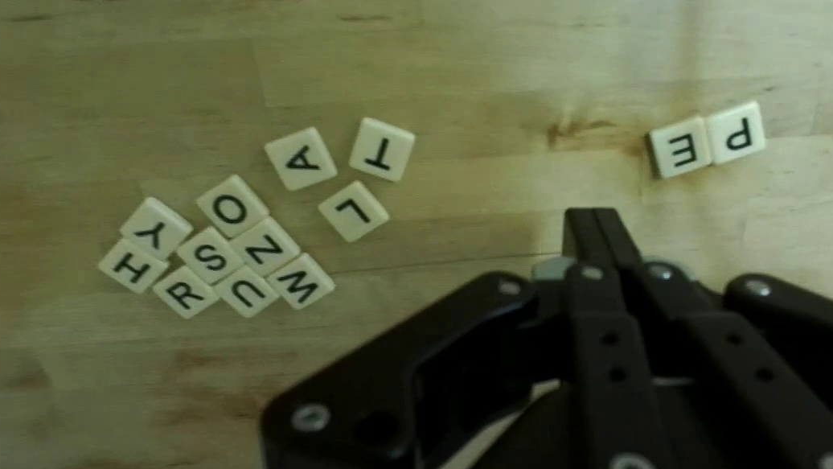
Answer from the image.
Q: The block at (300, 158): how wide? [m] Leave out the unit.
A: 0.020
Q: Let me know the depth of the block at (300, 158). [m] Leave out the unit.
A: 0.203
